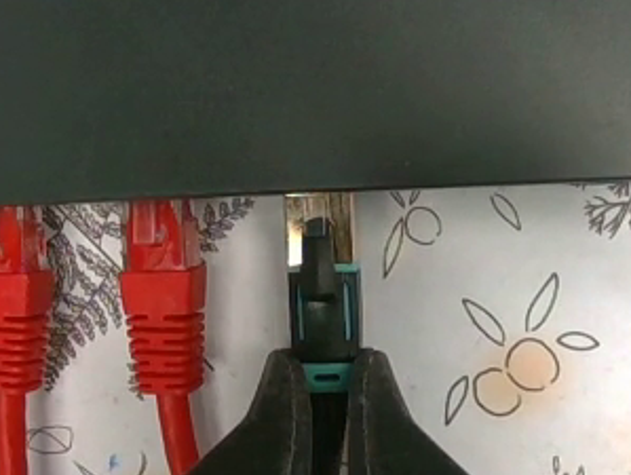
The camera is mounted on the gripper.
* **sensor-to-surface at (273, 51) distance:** 13.1cm
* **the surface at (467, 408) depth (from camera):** 14.9cm
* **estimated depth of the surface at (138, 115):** 13.6cm
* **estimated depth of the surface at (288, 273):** 14.0cm
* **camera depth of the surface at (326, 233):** 14.0cm
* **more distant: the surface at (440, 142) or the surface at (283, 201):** The surface at (283, 201)
